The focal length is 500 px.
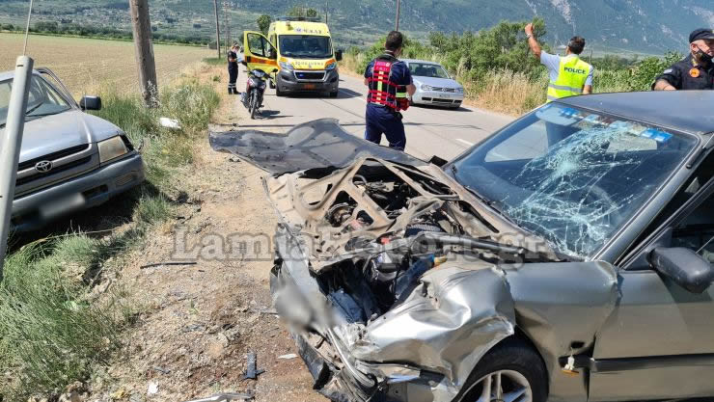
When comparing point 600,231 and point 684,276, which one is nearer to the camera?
point 684,276

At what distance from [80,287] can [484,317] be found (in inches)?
129

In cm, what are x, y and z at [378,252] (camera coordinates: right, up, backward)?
(10, -25, -238)

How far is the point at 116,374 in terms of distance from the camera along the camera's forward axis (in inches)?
115

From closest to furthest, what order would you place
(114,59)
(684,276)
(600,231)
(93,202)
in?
(684,276) → (600,231) → (93,202) → (114,59)

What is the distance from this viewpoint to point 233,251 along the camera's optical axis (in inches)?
183

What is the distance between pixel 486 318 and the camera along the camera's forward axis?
79.4 inches

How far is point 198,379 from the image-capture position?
2.89 metres

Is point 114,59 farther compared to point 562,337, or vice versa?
point 114,59

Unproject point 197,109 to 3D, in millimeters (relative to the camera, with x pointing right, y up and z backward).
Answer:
(-3234, 1856, -10039)

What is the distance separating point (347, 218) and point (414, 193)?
0.55m

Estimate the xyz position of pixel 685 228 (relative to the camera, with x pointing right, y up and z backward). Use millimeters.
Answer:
(1654, -141, -2496)

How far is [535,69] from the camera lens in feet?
65.7

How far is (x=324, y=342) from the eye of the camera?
2.41 m

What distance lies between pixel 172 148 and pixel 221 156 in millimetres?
780

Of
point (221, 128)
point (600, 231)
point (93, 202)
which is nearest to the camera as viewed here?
point (600, 231)

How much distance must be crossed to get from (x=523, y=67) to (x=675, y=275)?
23.1 m

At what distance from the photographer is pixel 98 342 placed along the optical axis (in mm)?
3104

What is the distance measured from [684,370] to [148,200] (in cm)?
492

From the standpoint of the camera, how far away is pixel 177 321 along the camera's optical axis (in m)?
3.46

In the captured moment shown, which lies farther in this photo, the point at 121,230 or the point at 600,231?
the point at 121,230

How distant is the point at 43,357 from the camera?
286 cm

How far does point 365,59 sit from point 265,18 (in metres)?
24.0
